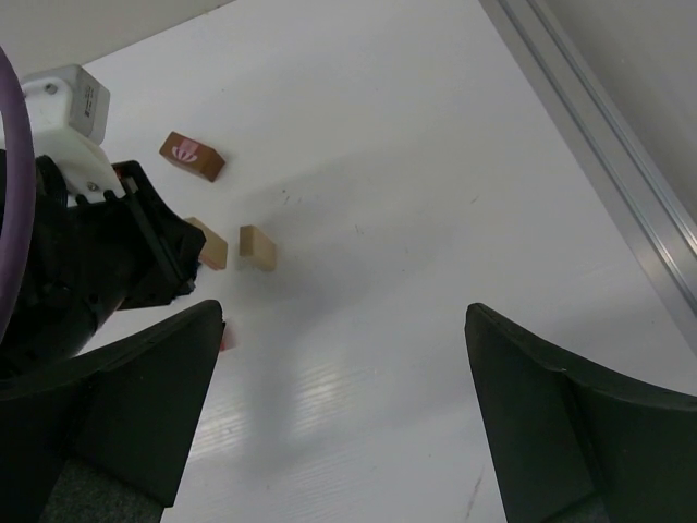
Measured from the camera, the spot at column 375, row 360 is 15.9 inches away.
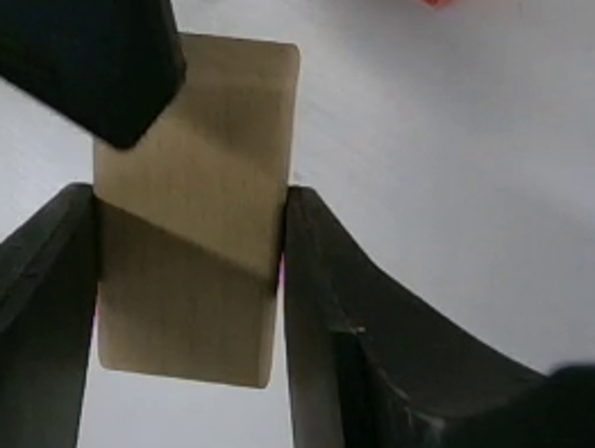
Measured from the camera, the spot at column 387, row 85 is 12.1 inches away.
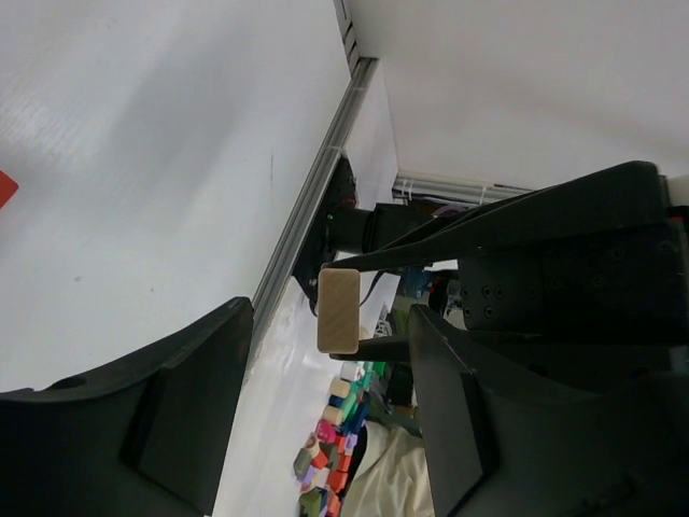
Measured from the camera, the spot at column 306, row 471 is 27.2 inches away.
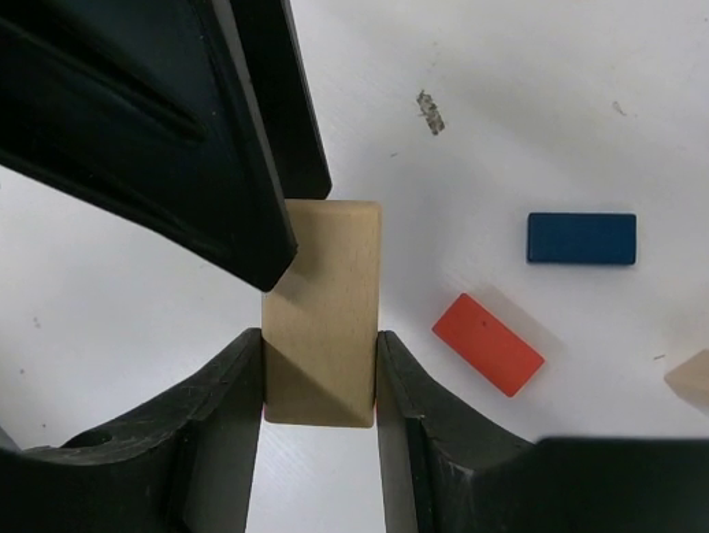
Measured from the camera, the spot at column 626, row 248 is 12.3 inches away.
